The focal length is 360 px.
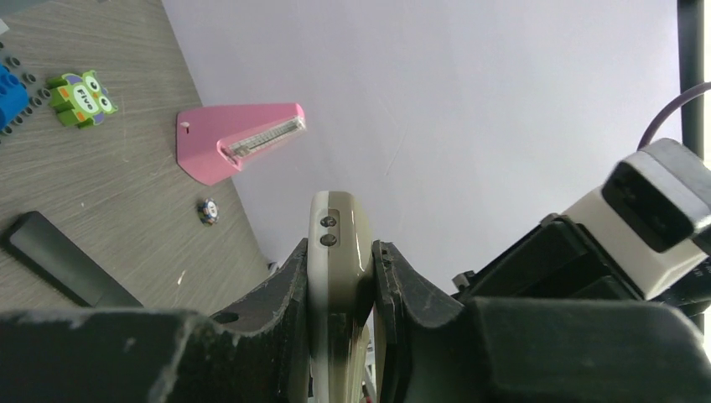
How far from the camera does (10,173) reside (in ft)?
0.995

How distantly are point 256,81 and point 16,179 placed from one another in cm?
48.1

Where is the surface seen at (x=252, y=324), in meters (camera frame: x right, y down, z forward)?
(-0.019, 0.022, 0.066)

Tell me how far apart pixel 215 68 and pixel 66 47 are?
33.1cm

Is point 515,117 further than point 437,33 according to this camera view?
Yes

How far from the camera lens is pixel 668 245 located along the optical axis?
6.55 inches

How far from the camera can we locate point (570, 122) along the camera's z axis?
75.1 centimetres

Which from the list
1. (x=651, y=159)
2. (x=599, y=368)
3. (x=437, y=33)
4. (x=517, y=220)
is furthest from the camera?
(x=517, y=220)

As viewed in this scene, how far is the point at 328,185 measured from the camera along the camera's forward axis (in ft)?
2.572

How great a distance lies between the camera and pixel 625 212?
17.9 cm

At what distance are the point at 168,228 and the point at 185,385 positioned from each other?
1.699 feet

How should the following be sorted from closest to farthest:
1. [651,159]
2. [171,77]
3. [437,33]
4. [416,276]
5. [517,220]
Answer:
[416,276] < [651,159] < [171,77] < [437,33] < [517,220]

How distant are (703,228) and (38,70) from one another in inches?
20.70

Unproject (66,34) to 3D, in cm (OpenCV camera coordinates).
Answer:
(-32.7, -18.9, 40.5)

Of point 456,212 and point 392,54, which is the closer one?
point 392,54

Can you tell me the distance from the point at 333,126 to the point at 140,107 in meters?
0.356

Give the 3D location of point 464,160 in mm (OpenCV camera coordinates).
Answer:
(232, -89, 773)

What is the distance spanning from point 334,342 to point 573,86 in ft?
2.678

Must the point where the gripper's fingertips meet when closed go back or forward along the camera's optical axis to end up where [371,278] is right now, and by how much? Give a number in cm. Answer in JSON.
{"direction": "back", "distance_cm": 3.7}

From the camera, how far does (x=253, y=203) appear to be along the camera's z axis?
2.600 feet

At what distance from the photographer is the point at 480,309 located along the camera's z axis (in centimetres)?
3.6

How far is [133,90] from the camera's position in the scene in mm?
499

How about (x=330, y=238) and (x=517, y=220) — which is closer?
(x=330, y=238)

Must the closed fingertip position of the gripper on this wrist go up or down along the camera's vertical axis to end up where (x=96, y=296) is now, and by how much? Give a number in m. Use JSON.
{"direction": "down", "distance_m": 0.071}

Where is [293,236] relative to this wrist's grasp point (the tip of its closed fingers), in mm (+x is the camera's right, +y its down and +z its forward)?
(-136, 57, 668)

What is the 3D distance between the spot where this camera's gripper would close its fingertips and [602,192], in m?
0.141

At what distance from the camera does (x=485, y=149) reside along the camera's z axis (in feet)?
2.514
